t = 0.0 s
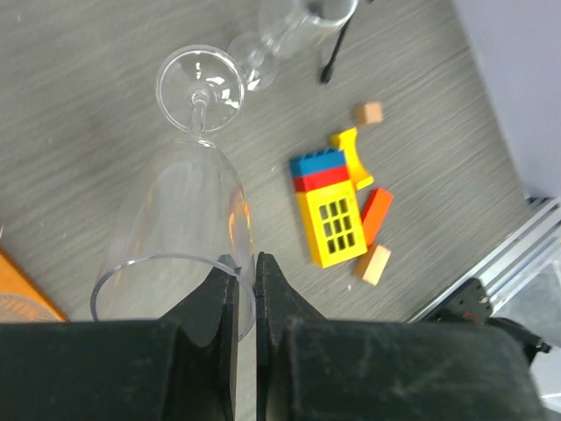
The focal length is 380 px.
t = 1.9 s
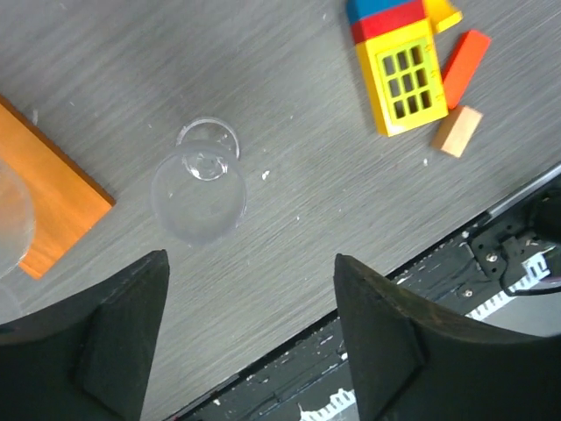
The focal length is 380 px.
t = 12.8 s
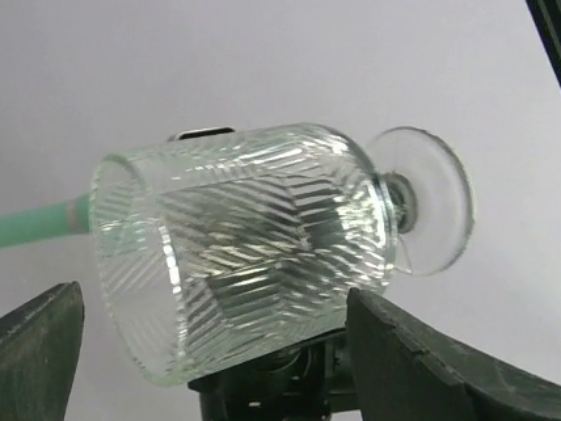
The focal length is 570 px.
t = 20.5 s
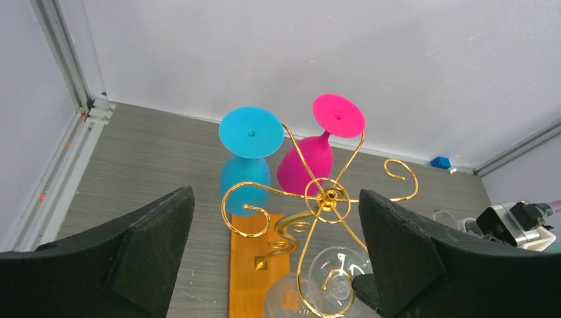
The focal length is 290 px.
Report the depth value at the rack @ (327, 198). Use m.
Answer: around 0.316 metres
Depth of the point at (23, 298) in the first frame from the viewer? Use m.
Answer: around 0.355 metres
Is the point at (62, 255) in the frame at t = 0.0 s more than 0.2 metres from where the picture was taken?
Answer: yes
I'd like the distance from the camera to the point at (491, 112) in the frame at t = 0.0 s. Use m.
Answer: around 0.616 metres
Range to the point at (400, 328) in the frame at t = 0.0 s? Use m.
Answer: around 0.035 metres
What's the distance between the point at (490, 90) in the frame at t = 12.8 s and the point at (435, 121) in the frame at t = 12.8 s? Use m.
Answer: around 0.081 metres
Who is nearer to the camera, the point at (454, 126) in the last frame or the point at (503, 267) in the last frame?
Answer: the point at (503, 267) in the last frame
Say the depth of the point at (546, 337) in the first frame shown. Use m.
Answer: around 0.681 metres
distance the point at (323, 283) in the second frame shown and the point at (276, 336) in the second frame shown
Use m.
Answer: around 0.092 metres
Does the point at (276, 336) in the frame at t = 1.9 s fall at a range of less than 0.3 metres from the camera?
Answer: no
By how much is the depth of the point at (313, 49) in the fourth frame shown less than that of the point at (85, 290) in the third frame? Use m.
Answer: 0.210 metres
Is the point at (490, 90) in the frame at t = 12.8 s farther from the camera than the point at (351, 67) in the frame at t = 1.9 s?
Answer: yes
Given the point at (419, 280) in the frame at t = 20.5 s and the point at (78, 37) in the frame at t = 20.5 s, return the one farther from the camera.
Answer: the point at (78, 37) in the frame at t = 20.5 s
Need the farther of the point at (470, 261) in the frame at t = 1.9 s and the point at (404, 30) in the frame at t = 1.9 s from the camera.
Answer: the point at (470, 261) in the frame at t = 1.9 s
